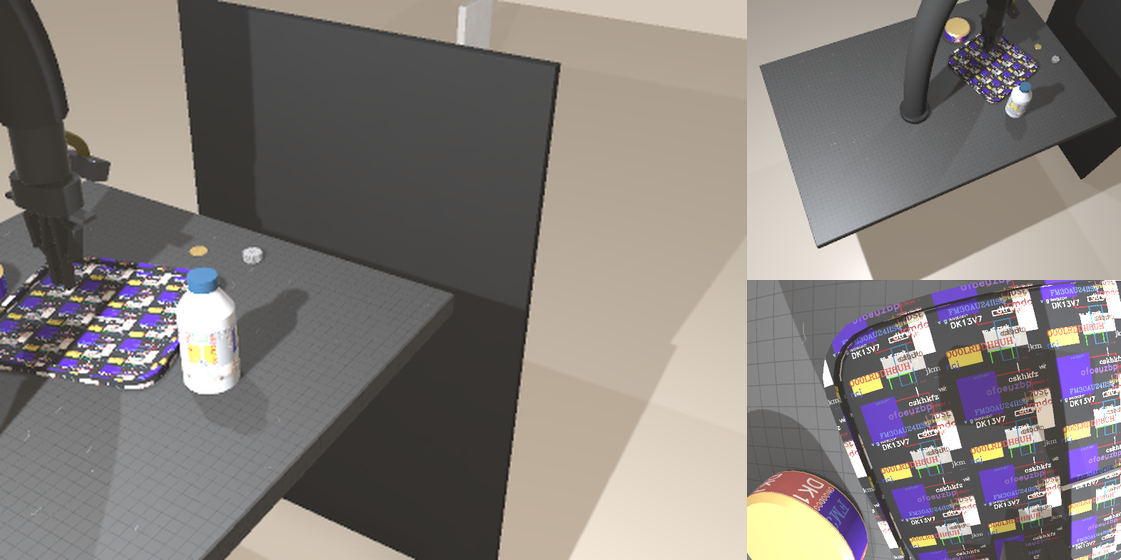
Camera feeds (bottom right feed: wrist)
Is the can right of the gripper or left of it? left
Looking down the gripper's axis, how far ahead of the tips is the can, in m? 0.012m
